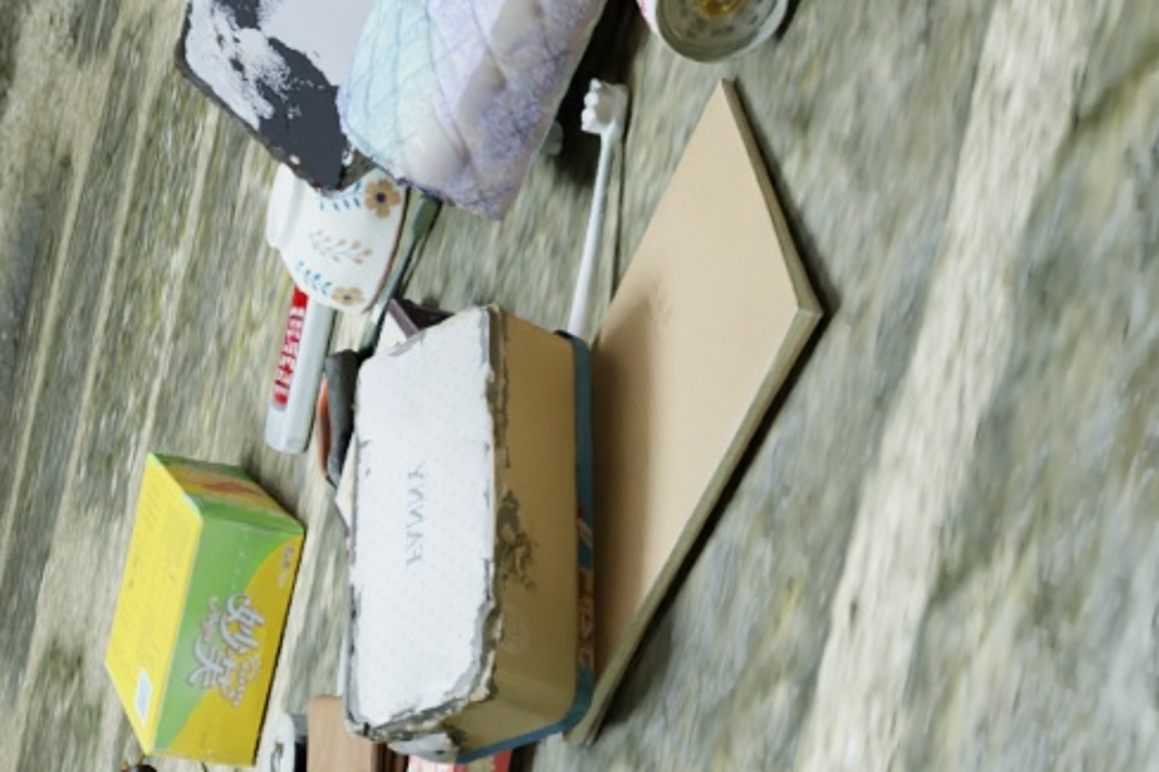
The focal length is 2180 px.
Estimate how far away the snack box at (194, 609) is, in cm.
140.0
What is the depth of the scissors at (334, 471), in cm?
114.7
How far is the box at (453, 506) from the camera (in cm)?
84.8
